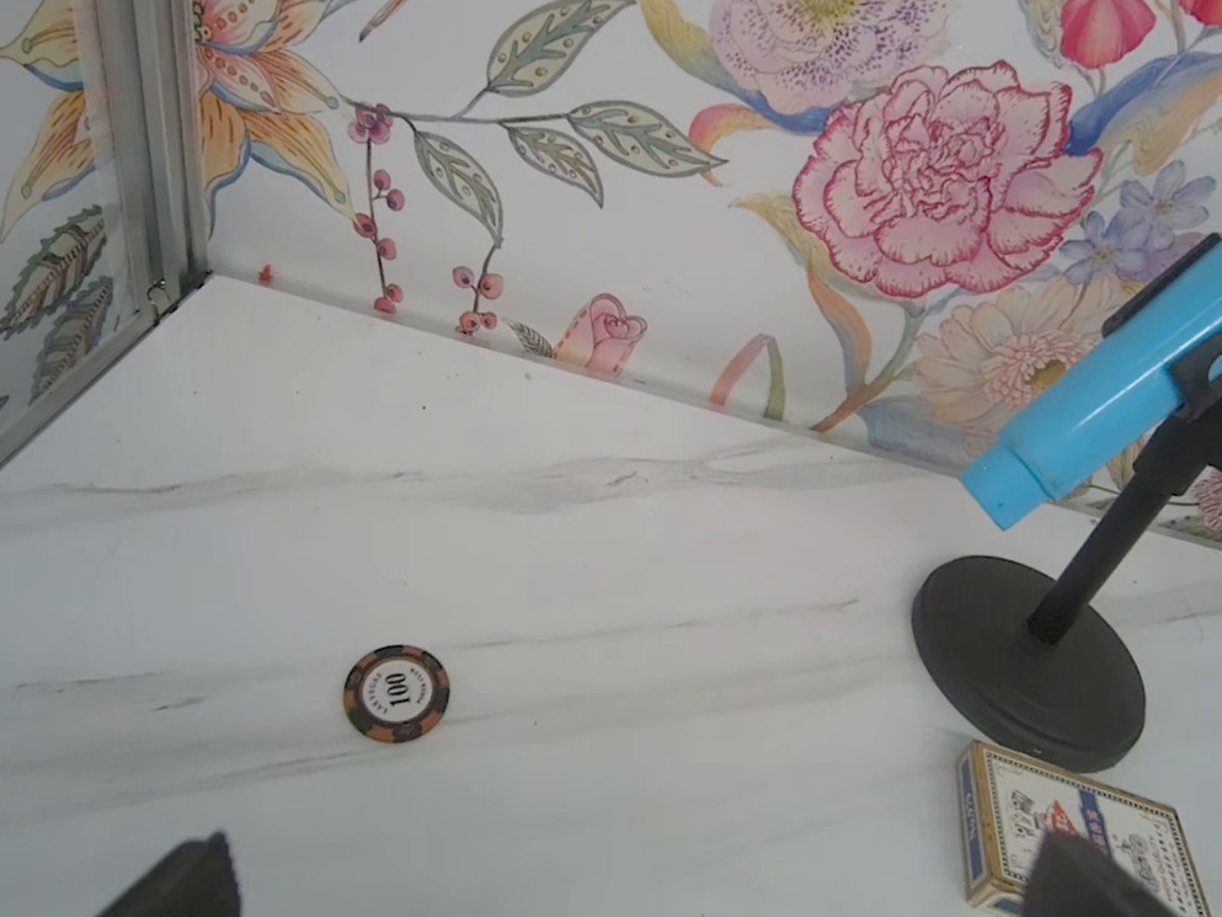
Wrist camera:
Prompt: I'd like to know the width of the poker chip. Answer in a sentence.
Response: The width across the poker chip works out to 4.0cm.

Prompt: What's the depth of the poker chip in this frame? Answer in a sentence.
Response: Measured from the camera, the poker chip is 32.5cm away.

